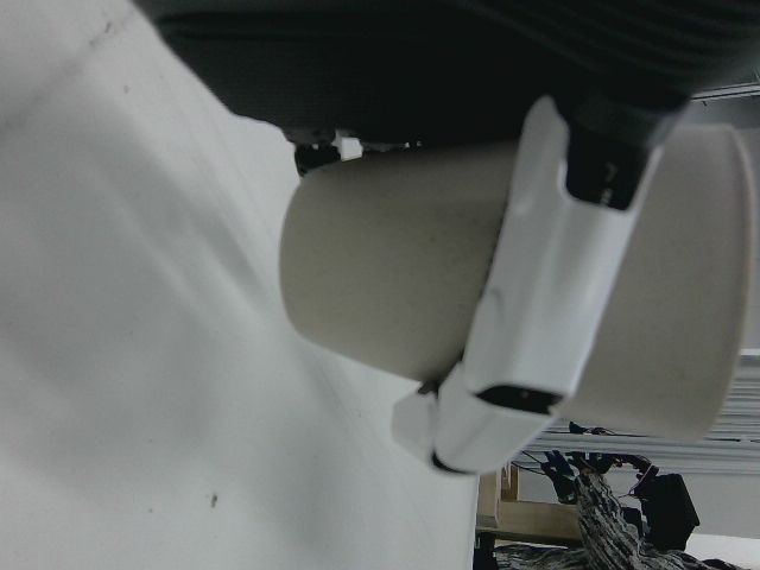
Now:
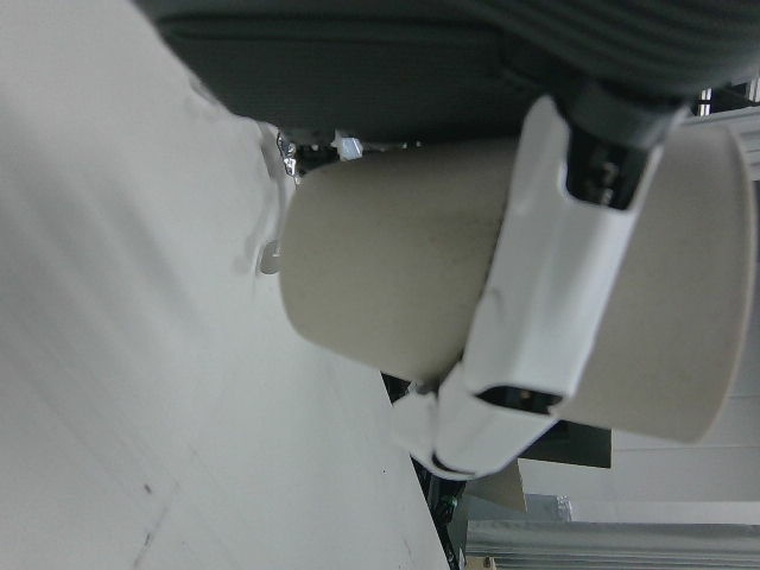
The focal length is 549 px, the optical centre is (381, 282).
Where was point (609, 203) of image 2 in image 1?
on the gripper
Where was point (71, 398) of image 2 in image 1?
out of view
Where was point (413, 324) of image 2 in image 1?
moved
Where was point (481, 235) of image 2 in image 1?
moved
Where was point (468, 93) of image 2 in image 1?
on the gripper
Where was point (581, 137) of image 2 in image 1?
on the gripper
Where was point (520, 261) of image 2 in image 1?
moved
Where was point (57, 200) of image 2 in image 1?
out of view
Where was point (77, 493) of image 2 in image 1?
out of view
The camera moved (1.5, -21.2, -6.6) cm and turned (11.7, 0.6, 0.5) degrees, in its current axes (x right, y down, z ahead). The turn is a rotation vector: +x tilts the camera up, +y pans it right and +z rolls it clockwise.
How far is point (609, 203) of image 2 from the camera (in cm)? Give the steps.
Match in image 1: it moves with the camera, so can't triangulate
Depth ≈ 7.3 cm
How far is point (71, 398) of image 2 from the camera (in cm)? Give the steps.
Match in image 1: out of view, so can't triangulate
Depth ≈ 28.4 cm
